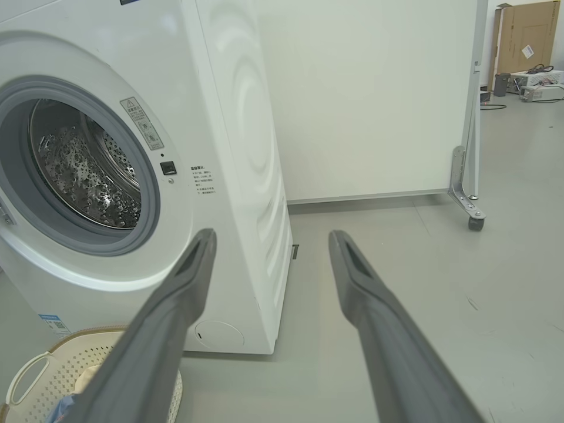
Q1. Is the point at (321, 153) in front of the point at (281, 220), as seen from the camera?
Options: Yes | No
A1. No

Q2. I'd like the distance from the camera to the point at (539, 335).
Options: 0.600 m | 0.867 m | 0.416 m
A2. 0.600 m

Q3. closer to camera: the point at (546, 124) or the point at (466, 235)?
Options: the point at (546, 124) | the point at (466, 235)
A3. the point at (466, 235)

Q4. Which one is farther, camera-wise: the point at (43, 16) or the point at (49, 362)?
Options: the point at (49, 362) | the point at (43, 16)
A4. the point at (49, 362)

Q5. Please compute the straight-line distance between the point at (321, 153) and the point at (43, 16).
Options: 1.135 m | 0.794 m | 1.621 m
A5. 0.794 m

